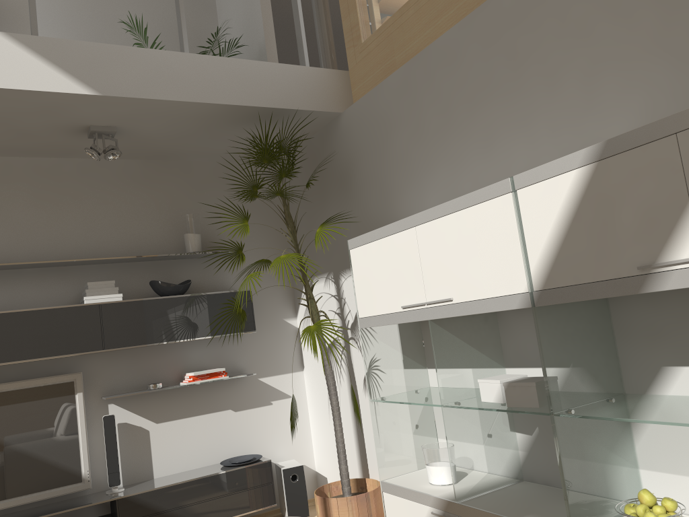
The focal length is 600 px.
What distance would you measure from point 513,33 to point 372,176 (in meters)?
1.29

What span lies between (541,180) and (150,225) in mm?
3075

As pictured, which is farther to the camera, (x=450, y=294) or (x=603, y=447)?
(x=450, y=294)

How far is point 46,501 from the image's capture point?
3.72 meters

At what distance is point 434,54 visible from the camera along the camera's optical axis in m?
3.10

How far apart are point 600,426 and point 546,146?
1.14 m

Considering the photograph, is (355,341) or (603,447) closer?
(603,447)

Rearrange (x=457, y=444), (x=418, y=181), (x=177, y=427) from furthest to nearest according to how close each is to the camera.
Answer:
(x=177, y=427), (x=418, y=181), (x=457, y=444)

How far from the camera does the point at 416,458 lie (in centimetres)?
318

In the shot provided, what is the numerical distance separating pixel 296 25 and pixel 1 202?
2.26 m

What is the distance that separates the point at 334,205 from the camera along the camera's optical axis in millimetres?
4112

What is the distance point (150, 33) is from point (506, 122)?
424 cm

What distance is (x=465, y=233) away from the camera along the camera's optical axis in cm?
239

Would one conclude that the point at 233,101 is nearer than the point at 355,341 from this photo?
Yes

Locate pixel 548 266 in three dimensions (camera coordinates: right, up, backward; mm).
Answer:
(696, -29, -2040)

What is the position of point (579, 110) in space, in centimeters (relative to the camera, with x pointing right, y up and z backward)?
(93, 58, -236)

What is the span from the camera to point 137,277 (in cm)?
421

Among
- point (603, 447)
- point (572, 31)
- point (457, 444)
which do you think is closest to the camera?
point (603, 447)

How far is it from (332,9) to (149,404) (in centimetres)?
575

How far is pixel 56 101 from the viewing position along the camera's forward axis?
3.20 m

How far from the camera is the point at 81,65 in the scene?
3178mm

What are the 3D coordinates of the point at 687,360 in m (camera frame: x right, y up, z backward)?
(1.18, -0.35, -2.05)

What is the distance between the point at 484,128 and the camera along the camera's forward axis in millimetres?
2820
